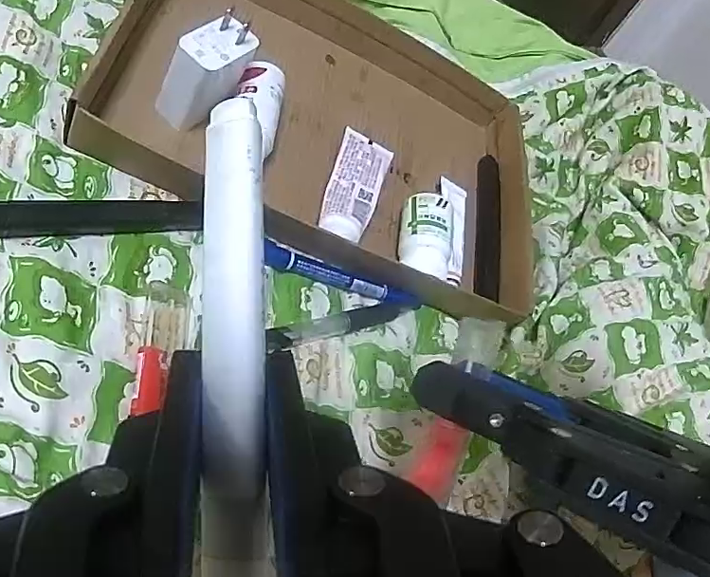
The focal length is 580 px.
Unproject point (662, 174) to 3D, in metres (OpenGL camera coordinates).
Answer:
(0.272, 0.088, -0.453)

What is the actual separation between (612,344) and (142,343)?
0.299 metres

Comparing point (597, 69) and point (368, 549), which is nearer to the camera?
point (368, 549)

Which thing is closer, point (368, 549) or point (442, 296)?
point (368, 549)

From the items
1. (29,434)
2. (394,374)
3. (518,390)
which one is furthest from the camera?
(394,374)

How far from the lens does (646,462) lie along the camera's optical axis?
0.152 m

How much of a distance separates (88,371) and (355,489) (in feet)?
0.597

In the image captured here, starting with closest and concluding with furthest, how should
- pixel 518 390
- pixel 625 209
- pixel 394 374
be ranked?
pixel 518 390, pixel 394 374, pixel 625 209

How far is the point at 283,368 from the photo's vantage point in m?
0.116

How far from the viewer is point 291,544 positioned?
0.076 meters

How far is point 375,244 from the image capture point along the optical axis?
364 millimetres

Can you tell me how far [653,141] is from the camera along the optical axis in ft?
1.502

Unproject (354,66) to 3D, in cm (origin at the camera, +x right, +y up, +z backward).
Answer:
(0.3, 16.9, -42.9)

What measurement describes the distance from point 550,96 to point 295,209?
1.001 feet

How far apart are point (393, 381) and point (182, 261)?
0.437 feet

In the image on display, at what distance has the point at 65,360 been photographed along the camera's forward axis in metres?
0.223

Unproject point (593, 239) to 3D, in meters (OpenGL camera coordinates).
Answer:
(0.202, 0.035, -0.462)

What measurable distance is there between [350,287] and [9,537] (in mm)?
274

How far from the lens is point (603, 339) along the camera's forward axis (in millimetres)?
376

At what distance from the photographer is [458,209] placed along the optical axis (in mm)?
414

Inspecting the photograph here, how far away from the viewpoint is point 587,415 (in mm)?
236

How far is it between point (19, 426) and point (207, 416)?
0.135m
